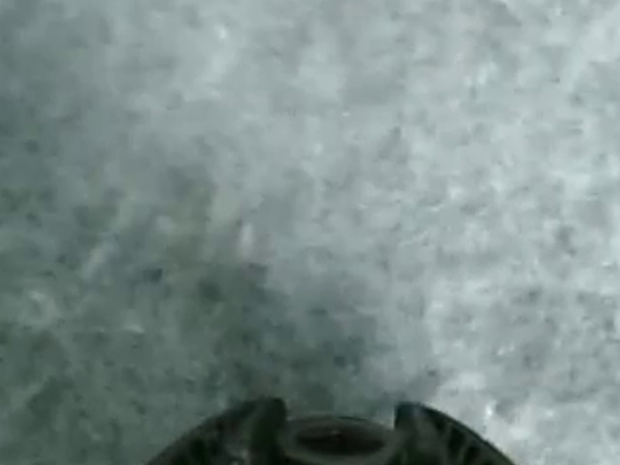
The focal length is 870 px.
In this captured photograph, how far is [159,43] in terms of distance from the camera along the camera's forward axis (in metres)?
0.149

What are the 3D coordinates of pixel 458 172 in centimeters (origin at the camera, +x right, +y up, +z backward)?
(2.4, 1.0, -14.2)

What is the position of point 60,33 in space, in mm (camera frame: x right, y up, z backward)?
(-41, 33, -151)

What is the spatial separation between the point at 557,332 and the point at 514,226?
0.061 feet

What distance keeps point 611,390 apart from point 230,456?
63 millimetres

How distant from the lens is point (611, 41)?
14.3 cm

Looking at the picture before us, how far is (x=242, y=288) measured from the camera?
0.142m

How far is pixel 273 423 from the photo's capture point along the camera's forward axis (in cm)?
11.8

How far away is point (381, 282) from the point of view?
0.460 ft

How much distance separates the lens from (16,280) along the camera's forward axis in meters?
0.145

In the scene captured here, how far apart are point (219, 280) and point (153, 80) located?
35mm

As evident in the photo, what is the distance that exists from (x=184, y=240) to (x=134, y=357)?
0.020 m

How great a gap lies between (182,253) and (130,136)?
0.071ft

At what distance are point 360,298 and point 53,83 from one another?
0.203 feet

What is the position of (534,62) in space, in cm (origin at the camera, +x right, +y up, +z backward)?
(3.7, 2.8, -14.4)

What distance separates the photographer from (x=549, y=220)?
5.49 inches

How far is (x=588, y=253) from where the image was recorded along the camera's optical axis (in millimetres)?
138

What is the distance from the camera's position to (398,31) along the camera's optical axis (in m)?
0.146
